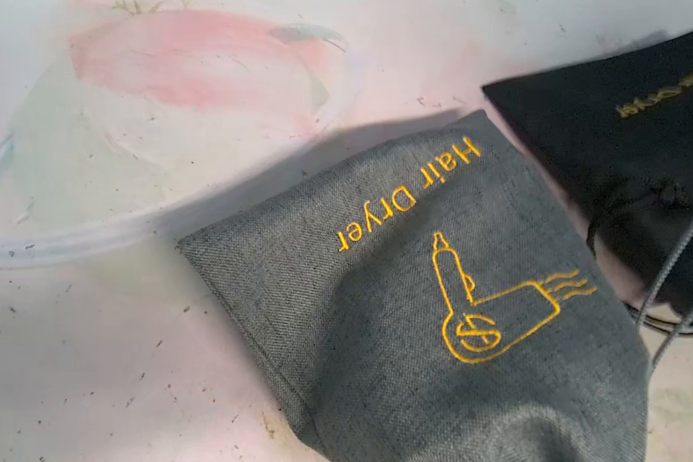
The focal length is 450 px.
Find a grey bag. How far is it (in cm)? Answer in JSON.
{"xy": [411, 289], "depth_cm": 20.4}
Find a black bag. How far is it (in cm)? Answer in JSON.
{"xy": [639, 125], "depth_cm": 28.5}
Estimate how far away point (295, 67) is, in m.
0.31
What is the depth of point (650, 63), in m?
0.34
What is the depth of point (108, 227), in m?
0.25
